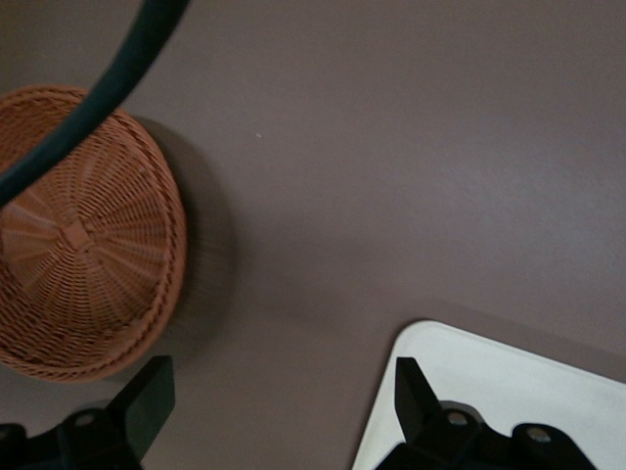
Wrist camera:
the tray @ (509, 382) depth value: 35 centimetres.
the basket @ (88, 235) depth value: 40 centimetres.
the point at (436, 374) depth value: 36 centimetres.
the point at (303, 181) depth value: 37 centimetres.
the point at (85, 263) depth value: 41 centimetres.
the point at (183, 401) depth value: 42 centimetres.
